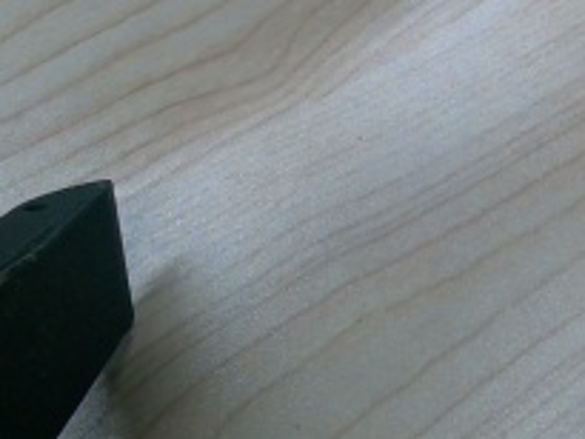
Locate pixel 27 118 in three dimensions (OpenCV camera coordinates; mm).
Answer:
(-52, -20, 130)

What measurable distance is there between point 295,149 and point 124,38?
4.7 cm

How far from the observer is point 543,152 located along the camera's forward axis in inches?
4.54

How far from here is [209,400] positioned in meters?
0.104

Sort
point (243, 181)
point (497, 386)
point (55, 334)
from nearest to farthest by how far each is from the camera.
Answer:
point (55, 334)
point (497, 386)
point (243, 181)

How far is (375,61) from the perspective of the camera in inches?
5.02

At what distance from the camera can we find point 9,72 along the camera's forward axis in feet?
0.445

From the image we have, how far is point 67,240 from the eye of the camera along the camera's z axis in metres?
0.080

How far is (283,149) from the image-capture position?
121mm

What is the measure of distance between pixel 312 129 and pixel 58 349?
0.207 ft

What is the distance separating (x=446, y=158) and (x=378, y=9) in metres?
0.039

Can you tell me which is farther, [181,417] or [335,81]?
[335,81]

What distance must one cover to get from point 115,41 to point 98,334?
73 millimetres

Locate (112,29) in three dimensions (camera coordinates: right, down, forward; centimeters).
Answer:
(-3.8, -4.1, 13.8)

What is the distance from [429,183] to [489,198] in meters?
0.012

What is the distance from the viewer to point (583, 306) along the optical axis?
0.337 ft

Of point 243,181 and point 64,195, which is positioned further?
point 243,181

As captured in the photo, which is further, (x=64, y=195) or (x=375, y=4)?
(x=375, y=4)

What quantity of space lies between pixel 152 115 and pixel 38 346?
6.3 centimetres

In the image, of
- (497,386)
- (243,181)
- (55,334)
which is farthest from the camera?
(243,181)

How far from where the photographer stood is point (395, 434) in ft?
0.322

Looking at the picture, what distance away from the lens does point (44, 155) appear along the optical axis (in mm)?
126

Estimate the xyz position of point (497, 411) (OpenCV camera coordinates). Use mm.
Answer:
(33, 31, 97)
